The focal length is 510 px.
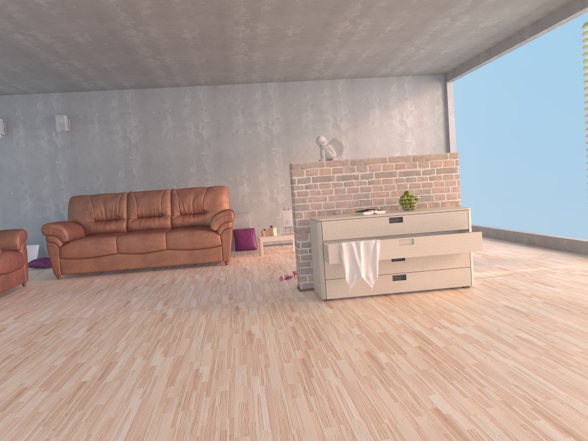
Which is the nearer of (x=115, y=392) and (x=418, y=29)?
(x=115, y=392)

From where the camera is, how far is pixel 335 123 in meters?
7.83

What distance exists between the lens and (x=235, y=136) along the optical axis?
25.2 ft

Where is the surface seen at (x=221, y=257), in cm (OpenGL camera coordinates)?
(-86, -44, -601)

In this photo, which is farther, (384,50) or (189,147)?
(189,147)

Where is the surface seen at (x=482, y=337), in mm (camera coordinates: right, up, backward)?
(989, -614, -2678)

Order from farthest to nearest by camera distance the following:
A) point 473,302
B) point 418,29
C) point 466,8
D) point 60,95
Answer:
1. point 60,95
2. point 418,29
3. point 466,8
4. point 473,302

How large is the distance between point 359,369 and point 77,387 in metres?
1.30

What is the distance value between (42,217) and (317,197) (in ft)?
16.6

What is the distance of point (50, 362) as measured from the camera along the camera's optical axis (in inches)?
109

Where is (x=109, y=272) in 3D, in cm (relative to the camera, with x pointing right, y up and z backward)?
(-222, -63, -614)

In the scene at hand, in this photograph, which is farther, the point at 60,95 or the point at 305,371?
the point at 60,95

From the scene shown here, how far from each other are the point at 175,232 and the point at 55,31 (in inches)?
94.7

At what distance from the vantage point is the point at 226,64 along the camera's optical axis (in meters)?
6.40

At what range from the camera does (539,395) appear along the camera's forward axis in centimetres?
193

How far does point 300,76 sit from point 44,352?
548 cm

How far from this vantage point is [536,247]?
572 centimetres

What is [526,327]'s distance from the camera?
280 centimetres

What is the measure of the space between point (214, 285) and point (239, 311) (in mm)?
1163

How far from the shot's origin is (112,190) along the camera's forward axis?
7.52 meters

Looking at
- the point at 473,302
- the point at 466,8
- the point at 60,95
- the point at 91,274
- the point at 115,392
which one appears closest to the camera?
the point at 115,392

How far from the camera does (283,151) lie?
7.76 m

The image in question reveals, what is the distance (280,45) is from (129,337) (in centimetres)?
385
